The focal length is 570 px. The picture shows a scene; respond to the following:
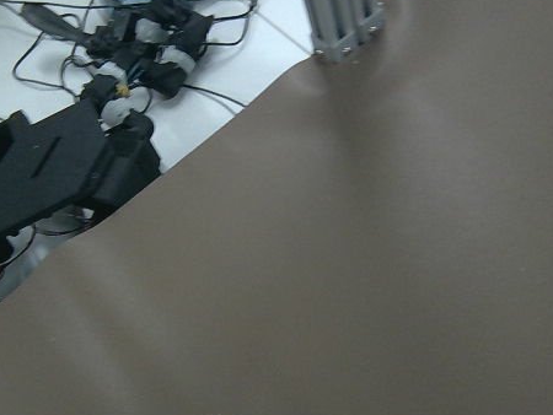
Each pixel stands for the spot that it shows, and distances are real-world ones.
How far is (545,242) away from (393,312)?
0.120 metres

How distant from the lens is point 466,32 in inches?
20.90

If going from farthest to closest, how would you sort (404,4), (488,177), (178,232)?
(404,4) → (178,232) → (488,177)

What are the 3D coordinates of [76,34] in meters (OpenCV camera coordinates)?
(-0.266, -0.229, 0.763)

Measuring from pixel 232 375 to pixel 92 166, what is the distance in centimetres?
24.3

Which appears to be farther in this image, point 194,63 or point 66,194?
point 194,63

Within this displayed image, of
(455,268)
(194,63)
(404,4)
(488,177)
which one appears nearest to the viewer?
(455,268)

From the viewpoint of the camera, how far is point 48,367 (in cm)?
47.5

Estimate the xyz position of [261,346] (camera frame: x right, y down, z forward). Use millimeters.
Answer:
(-12, 109, 440)

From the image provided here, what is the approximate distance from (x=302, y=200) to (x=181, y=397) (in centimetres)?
19.0

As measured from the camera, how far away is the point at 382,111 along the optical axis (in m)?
0.512

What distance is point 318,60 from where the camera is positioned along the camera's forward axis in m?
0.554

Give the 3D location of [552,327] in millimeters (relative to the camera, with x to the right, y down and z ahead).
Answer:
(188, 82, 393)

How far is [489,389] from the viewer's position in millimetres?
383

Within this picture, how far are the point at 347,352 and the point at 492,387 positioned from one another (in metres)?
0.100

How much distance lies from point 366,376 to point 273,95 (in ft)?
0.914

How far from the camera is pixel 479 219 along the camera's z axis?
44.4 cm

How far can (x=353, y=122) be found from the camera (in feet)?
1.686

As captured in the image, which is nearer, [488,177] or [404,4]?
[488,177]

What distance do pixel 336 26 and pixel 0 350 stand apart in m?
0.418

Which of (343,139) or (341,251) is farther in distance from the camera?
(343,139)

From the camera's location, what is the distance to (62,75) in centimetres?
77.8

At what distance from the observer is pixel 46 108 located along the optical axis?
0.759 metres
